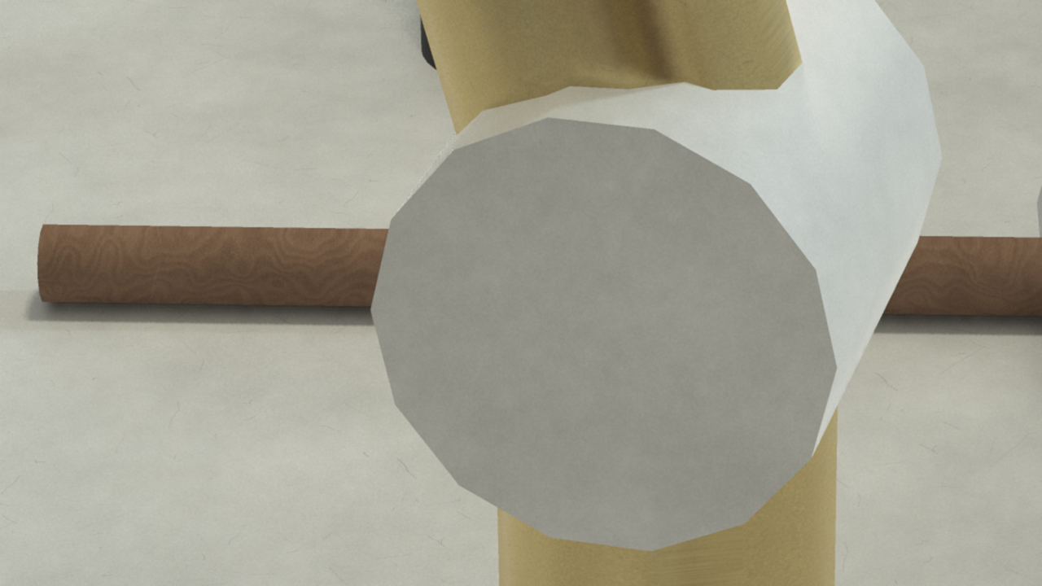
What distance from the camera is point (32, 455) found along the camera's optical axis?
4.367 ft

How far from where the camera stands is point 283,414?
1.352 meters

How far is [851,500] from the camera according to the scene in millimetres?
1298

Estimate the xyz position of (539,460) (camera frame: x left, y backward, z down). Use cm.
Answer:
(-0.4, -101.5, 3.8)

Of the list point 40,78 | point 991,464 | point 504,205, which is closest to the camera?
point 504,205

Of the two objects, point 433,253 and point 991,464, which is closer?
point 433,253

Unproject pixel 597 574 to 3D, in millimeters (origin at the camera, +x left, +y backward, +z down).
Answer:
(-18, -1044, 65)

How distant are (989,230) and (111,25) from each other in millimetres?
352

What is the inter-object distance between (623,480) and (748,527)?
0.140ft

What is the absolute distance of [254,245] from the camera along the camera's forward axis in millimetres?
1404

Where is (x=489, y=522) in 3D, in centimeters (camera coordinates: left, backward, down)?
(0.9, -129.0, 6.6)

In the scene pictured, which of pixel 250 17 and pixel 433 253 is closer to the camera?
pixel 433 253

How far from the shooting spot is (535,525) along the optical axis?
3.354 feet

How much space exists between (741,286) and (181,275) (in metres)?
0.450

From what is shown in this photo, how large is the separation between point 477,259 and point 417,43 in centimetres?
61.7

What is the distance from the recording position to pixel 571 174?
38.63 inches

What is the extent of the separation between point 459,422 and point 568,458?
26 mm

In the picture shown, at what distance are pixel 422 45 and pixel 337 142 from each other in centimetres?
8.0

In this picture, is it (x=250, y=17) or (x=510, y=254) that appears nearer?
(x=510, y=254)

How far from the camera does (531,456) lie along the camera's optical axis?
3.330 ft

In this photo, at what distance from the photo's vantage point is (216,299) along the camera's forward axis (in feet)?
4.624

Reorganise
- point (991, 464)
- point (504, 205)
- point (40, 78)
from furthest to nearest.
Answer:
point (40, 78) → point (991, 464) → point (504, 205)

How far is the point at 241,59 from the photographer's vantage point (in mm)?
1597
